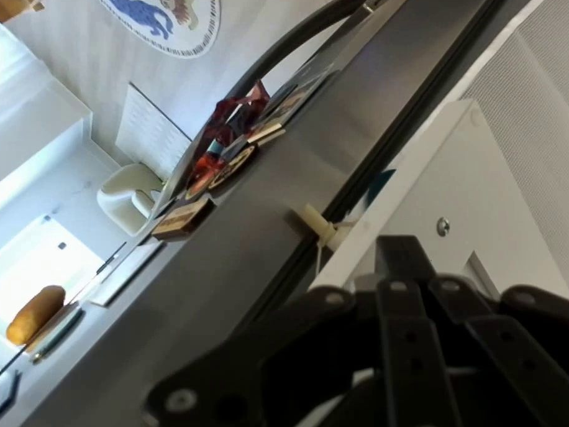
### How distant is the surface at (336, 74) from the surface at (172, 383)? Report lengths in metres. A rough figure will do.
0.38 metres

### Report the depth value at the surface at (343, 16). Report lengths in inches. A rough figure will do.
36 inches

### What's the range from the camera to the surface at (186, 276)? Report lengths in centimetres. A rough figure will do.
32 centimetres

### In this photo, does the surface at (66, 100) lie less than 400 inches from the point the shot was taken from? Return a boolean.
True

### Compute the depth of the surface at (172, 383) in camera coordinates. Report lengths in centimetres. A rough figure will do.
9 centimetres

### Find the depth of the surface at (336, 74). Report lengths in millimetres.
428 millimetres

